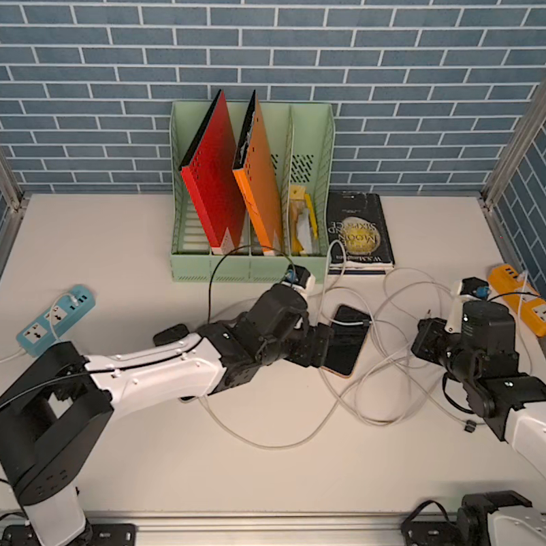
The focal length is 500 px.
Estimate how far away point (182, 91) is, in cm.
104.7
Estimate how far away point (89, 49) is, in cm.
98.0
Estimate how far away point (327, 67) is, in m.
0.999
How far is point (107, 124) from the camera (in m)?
1.116
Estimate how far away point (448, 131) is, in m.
1.137
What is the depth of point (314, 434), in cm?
86.9
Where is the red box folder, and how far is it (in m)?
(211, 175), 0.860 m
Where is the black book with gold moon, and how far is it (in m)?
(355, 220), 1.151 m
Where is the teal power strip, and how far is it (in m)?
(37, 335), 0.955 m
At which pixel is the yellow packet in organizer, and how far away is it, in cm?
(303, 224), 111.8 cm
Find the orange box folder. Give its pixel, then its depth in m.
(254, 172), 0.893 m
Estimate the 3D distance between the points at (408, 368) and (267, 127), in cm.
55.6
